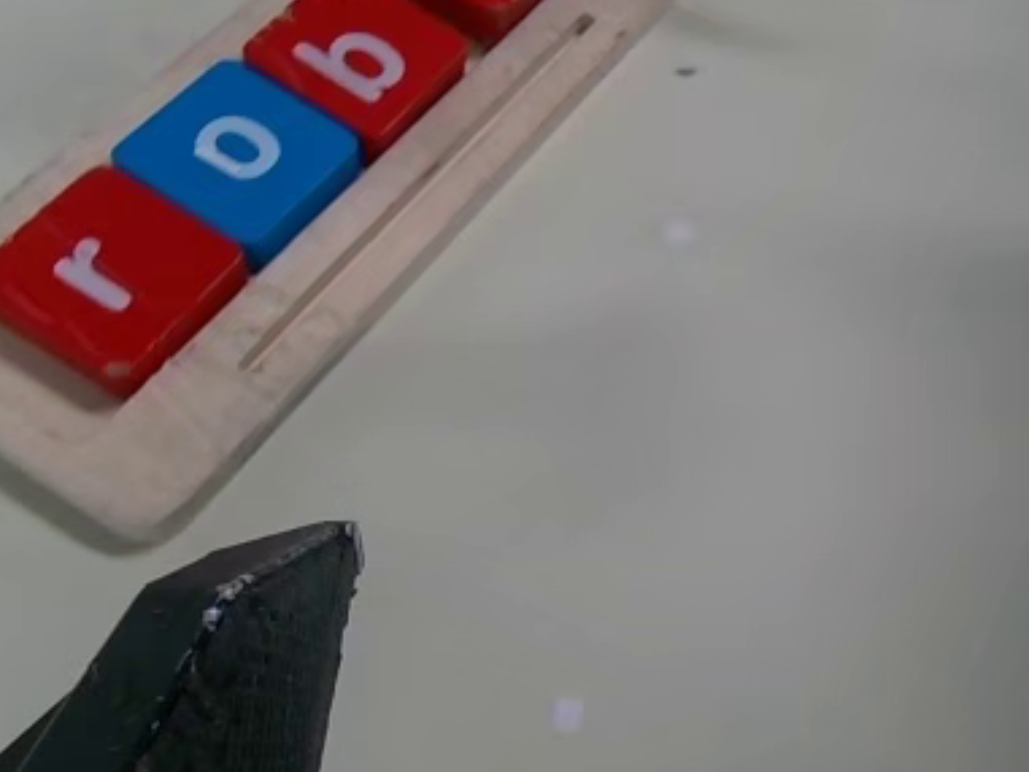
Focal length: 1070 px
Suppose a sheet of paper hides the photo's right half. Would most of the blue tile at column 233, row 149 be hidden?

no

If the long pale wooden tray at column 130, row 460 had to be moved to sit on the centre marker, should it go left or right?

right

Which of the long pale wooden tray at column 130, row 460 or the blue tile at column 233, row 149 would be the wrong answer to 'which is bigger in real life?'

the blue tile

